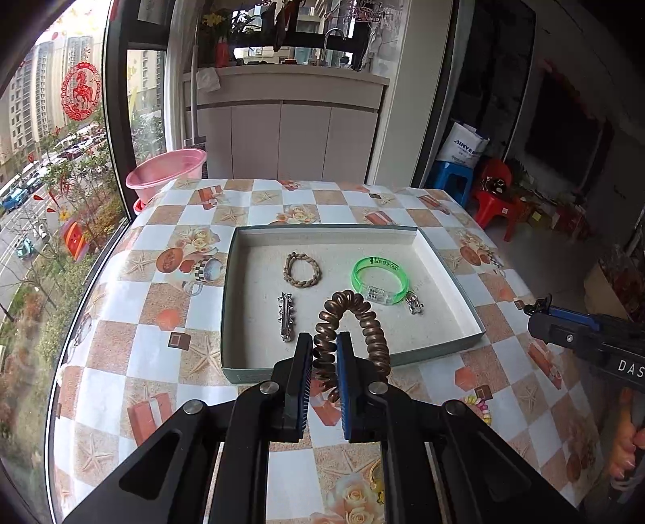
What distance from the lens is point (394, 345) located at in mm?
262

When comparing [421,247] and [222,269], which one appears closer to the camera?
[222,269]

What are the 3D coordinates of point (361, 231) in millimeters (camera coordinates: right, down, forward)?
(56, -67, 374)

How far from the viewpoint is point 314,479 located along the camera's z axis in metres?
0.158

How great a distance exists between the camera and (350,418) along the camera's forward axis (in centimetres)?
6.5

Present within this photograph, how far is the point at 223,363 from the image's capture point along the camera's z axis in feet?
0.625

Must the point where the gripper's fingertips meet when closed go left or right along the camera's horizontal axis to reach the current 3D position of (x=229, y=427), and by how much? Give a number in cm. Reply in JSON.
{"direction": "left", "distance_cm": 2.6}

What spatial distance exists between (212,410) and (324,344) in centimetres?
6.1

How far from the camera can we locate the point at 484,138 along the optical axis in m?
1.247

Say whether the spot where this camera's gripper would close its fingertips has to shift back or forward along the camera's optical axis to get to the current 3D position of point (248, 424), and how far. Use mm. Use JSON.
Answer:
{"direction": "back", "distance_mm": 74}

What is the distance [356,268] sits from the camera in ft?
1.060

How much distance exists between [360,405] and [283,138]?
1522 mm

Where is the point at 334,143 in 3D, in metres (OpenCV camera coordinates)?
(0.056, -0.806, 1.367)

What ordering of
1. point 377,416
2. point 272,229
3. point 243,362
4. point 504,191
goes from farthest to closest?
point 504,191 > point 272,229 > point 243,362 > point 377,416

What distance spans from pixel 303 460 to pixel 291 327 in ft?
0.459

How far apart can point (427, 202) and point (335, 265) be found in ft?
1.117

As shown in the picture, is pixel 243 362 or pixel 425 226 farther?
pixel 425 226

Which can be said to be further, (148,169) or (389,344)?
(148,169)

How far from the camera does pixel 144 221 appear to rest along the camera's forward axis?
35.2cm

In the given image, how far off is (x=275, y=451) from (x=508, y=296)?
16.34 inches

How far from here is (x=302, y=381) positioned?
0.263 ft

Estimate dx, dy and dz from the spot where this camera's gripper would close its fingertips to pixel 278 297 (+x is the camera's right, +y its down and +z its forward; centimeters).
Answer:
(-5.5, -0.9, 16.1)

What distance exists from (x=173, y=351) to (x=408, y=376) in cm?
25.0

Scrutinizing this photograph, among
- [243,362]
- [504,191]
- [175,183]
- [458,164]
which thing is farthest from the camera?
[504,191]

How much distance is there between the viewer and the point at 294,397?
2.80 inches

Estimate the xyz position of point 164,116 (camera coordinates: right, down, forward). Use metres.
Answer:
(-0.942, -0.934, 1.002)

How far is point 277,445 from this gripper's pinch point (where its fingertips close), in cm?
12.9
